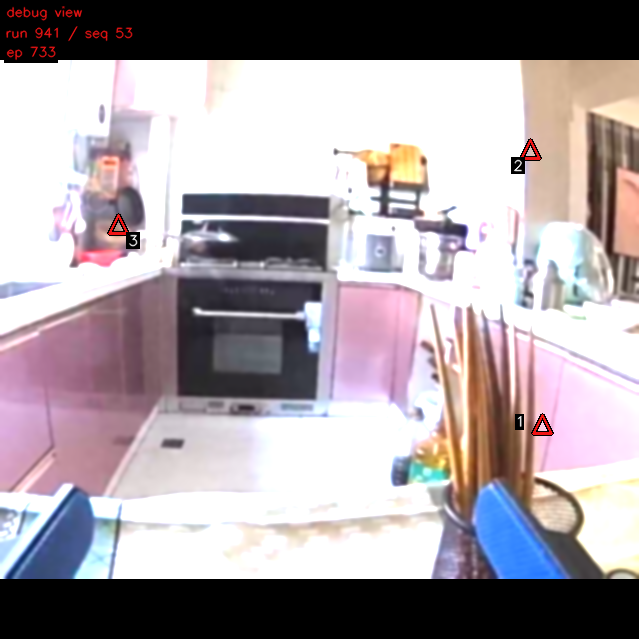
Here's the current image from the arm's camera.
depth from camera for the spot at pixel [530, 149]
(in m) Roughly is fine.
Approx. 1.7 metres.
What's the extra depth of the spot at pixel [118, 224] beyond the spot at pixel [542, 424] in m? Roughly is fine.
Approx. 1.4 metres.
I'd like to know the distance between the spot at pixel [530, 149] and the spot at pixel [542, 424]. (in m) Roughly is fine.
Approx. 1.2 metres.
